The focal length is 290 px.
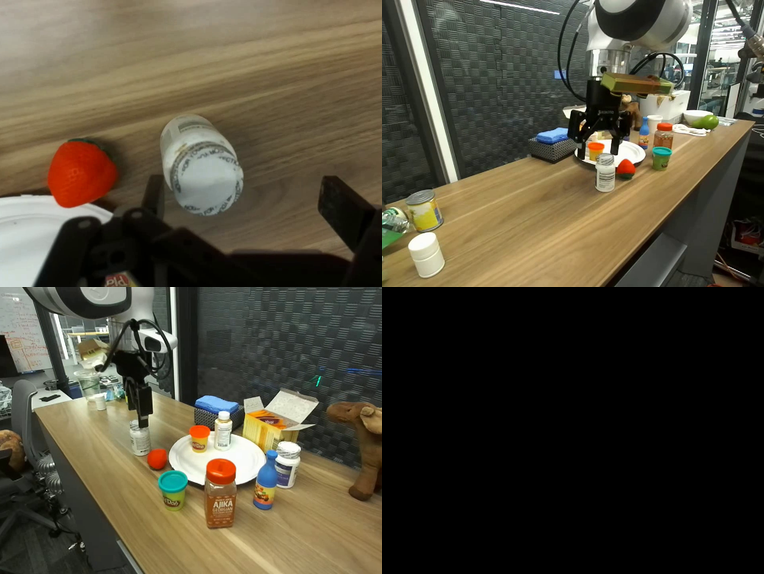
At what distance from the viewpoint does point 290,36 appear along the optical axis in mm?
225

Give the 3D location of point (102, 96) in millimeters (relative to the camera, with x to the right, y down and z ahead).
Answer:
(-66, -36, 218)

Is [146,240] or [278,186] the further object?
[278,186]

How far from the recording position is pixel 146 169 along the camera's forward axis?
23.9 cm

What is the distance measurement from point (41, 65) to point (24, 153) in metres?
0.068

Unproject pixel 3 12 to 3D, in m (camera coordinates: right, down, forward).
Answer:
(-0.125, -0.087, 0.194)

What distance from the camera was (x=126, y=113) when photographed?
0.736 ft

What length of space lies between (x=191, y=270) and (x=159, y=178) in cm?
7.3

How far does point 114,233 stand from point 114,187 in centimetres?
13.4

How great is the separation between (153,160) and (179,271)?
15.7 centimetres

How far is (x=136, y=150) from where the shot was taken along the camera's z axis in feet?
0.767

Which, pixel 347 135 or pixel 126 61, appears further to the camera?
pixel 347 135

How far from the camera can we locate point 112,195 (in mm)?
242

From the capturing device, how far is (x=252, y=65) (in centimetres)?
22.7

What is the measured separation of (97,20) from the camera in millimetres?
203

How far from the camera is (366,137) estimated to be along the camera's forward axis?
0.851 ft

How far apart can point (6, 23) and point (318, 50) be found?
228mm

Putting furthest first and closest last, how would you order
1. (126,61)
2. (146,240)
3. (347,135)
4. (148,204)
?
(347,135), (126,61), (148,204), (146,240)

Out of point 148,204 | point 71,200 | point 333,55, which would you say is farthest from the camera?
point 333,55

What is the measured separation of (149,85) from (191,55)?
0.038 m

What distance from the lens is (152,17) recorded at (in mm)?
208

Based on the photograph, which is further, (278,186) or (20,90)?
(278,186)

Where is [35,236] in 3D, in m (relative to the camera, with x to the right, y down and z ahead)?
(-0.129, 0.077, 0.241)
